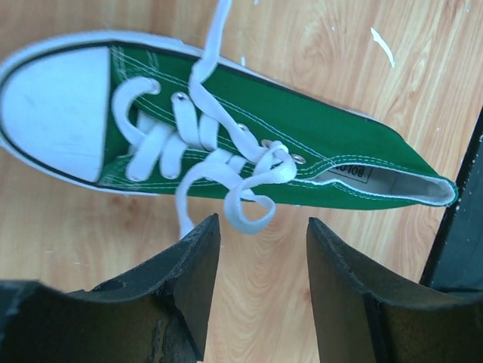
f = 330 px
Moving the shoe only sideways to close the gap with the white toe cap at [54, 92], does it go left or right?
Left.
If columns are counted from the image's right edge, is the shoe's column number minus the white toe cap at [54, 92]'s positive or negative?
Negative.
